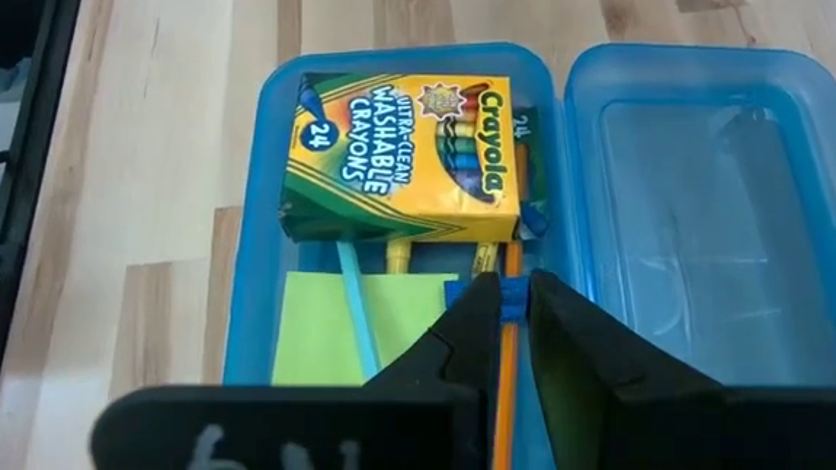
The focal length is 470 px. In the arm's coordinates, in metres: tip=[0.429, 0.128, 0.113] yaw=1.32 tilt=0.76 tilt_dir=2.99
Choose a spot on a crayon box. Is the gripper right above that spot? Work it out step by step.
Crayon box: at (409, 159)
Spot straight below the gripper: (518, 347)
Offset right in the image ~ -0.042 m
Offset up in the image ~ 0.068 m
Image right, in the arm's axes = (cos(yaw), sin(yaw)) = (cos(1.32), sin(1.32)) = (0.248, 0.969)
Image up, in the arm's axes = (-sin(yaw), cos(yaw)) = (-0.969, 0.248)
Move = offset right * image right + offset up * image up = -0.042 * (0.248, 0.969) + 0.068 * (-0.969, 0.248) = (-0.076, -0.024) m
New position = tip + move = (0.429, 0.128) + (-0.076, -0.024) = (0.353, 0.104) m
Length of the move = sqrt((-0.076)**2 + (-0.024)**2) = 0.080 m
Lined up (within 0.02 m)? 0.080 >= 0.02, so no
